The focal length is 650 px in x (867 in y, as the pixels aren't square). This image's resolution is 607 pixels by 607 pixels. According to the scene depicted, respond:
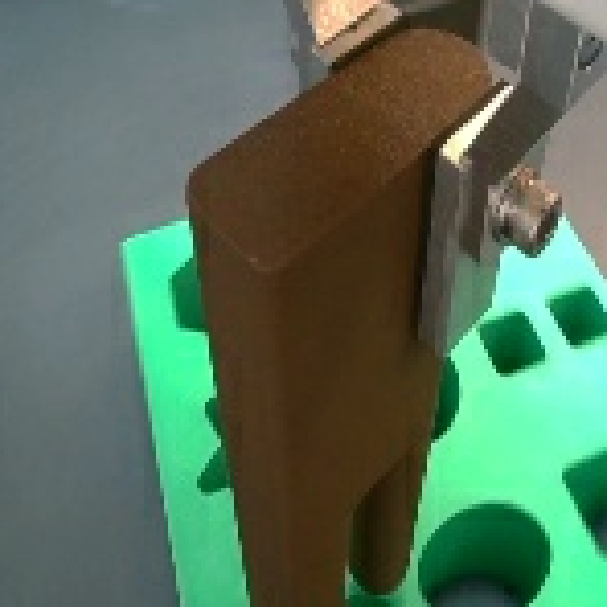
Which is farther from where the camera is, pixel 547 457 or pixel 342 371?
pixel 547 457

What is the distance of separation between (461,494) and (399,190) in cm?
16.8

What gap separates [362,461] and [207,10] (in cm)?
48.2

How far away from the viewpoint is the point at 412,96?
12.7cm

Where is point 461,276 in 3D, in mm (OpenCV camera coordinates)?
(32, -4, 129)

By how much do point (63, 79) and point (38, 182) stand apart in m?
0.094

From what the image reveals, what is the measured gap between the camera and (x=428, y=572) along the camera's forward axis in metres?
0.269

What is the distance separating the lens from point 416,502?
0.646 ft

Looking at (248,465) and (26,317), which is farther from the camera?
(26,317)

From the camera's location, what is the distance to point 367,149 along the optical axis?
11.9 cm

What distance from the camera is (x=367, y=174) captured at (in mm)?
116

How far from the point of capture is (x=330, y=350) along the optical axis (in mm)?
125

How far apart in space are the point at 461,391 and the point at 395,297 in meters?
0.170

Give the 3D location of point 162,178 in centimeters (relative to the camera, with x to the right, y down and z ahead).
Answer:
(-9.6, -6.3, 46.1)

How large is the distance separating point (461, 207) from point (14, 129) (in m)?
0.455

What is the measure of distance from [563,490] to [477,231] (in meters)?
0.174

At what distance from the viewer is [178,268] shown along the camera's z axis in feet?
1.122

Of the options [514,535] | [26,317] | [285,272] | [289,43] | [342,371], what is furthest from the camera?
[289,43]

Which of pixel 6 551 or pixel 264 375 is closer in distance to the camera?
pixel 264 375

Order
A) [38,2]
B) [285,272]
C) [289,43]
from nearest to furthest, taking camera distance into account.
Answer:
[285,272]
[289,43]
[38,2]

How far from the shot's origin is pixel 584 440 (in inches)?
10.66

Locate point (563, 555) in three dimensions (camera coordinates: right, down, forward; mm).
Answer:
(105, 76, 244)

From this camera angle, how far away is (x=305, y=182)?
11.6 cm
